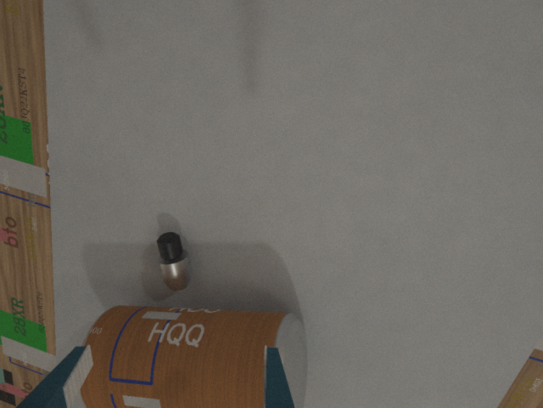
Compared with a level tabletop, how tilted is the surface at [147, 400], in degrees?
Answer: 8°
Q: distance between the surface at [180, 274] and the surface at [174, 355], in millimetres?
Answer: 47 millimeters
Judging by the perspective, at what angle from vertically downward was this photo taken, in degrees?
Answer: 28°
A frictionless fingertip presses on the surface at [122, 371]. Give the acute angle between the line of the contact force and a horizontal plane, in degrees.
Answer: 55°
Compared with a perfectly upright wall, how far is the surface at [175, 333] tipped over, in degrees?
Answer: 17°
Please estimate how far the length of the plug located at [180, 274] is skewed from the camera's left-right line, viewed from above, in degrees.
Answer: 82°
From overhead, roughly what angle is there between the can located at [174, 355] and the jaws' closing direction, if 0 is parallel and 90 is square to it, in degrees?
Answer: 9°
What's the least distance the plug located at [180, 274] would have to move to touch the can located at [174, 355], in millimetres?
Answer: 11 millimeters
